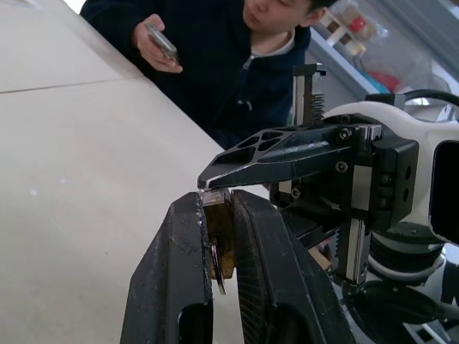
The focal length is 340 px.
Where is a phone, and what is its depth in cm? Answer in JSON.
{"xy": [161, 43], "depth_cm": 64.1}
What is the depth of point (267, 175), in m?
0.12
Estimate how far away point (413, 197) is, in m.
0.14
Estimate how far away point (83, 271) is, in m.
0.23
